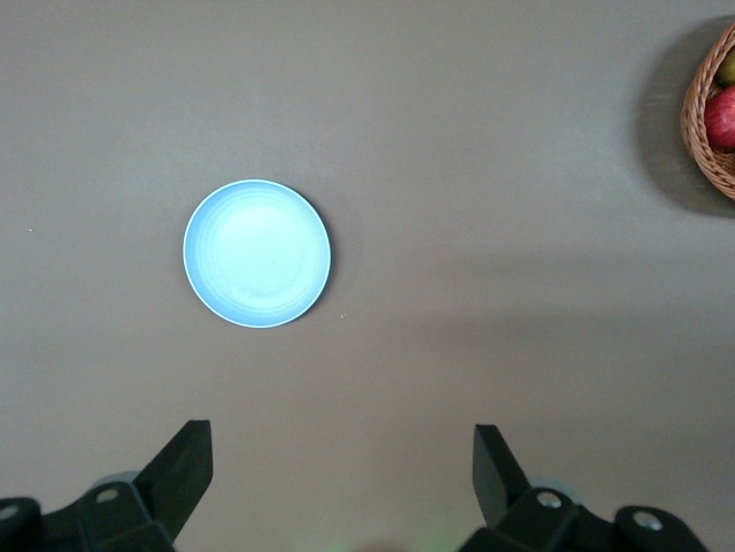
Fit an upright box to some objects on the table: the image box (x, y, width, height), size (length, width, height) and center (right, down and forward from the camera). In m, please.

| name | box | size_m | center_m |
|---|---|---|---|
| light blue plate | [184, 179, 147, 149] | [0.194, 0.194, 0.019] | [-0.150, -0.029, 0.613] |

